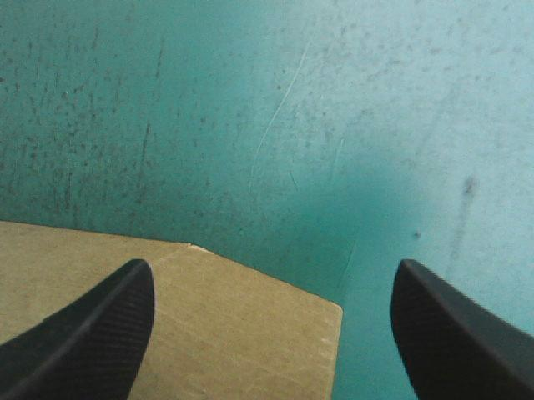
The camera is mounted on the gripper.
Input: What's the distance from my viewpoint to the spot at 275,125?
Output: About 0.245 metres.
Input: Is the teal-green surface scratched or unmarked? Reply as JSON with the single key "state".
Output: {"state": "scratched"}
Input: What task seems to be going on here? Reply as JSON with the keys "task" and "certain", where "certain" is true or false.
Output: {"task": "possibly reaching for or handling the flat brown cardboard-like item", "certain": false}
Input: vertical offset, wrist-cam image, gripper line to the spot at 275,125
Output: Move 0.017 metres up.
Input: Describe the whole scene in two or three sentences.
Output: A flat, brown, cardboard-like item with a bent edge lies at the lower left over a teal-green surface. The surface is worn, with thin pale scratches, dark smudges and a soft shine. Two dark gripper fingers reach in from the bottom of the view.
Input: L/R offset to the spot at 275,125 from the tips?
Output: 0.004 metres to the right, approximately.
